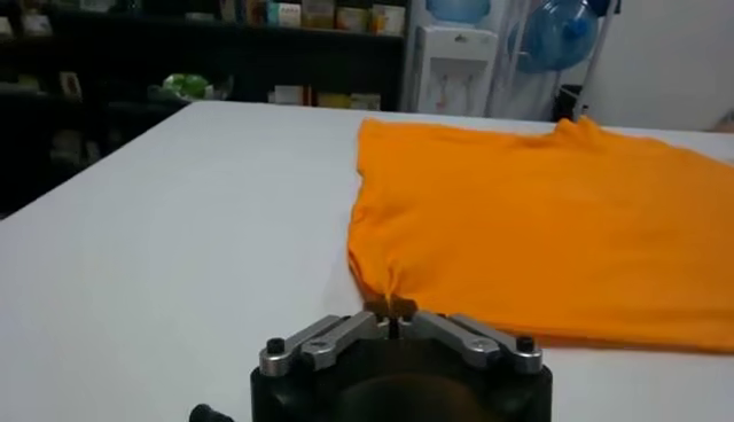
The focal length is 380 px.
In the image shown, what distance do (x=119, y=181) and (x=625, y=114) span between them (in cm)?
235.3

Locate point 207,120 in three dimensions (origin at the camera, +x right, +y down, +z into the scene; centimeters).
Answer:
(-24.9, -14.2, 57.1)

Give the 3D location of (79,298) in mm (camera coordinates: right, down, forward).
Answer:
(-188, 54, 241)

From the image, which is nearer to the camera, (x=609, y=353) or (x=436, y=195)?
(x=609, y=353)

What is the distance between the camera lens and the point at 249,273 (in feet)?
0.897

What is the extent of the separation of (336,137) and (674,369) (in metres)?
0.444

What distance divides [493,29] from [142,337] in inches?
77.10

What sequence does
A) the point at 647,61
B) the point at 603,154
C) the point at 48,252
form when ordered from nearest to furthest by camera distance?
the point at 48,252, the point at 603,154, the point at 647,61

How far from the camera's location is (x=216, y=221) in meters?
0.331

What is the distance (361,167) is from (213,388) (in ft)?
0.965

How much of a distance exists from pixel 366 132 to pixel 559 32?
50.43 inches

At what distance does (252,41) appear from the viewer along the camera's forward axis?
1819 millimetres

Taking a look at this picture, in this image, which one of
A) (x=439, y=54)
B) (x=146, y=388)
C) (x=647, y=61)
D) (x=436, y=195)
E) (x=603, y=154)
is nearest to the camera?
(x=146, y=388)

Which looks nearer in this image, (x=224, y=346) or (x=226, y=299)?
(x=224, y=346)

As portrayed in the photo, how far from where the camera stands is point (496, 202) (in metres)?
0.395

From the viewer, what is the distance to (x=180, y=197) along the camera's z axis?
0.363m

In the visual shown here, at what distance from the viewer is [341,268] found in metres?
0.285

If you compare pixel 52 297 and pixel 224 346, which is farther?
pixel 52 297

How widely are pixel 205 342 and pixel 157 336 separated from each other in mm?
29

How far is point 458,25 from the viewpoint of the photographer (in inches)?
61.06

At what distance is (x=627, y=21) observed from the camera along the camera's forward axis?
1.789 metres

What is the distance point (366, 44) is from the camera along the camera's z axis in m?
1.819

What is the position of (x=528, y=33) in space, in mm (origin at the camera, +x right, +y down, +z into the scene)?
(652, -746, 1546)
